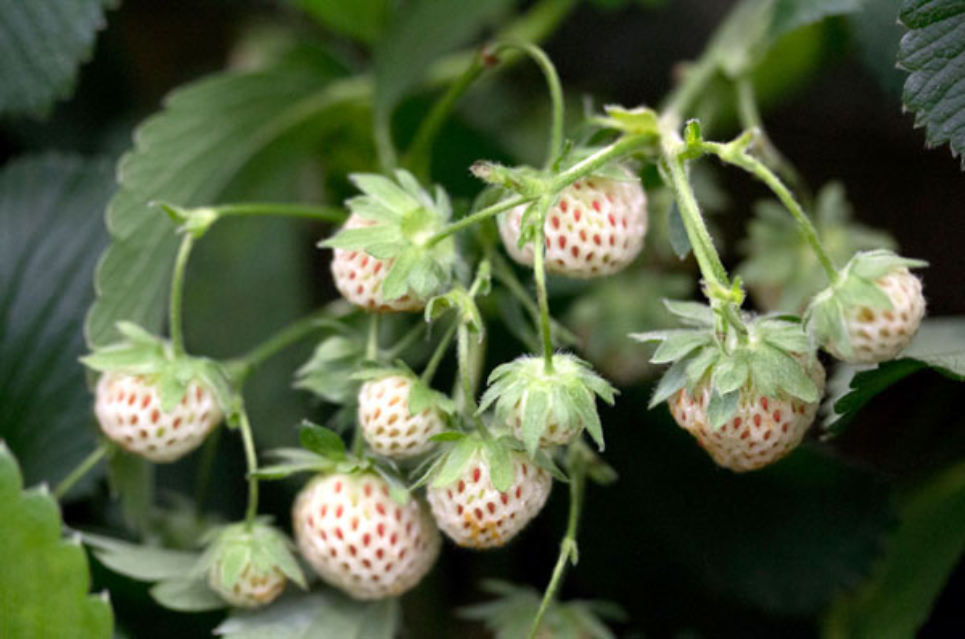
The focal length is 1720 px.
In this picture, how far from the camera is the green calyx near <732, 359>, in inches? Return JSON.
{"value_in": 10.7}
Compared with the green stem near <542, 282>, is the serrated green leaf near <198, 174> closer to the camera? Return JSON.
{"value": false}
Compute the depth of the fruit cluster near <529, 391> in camera coordinates. Use inches. Return JSON.
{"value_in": 10.8}
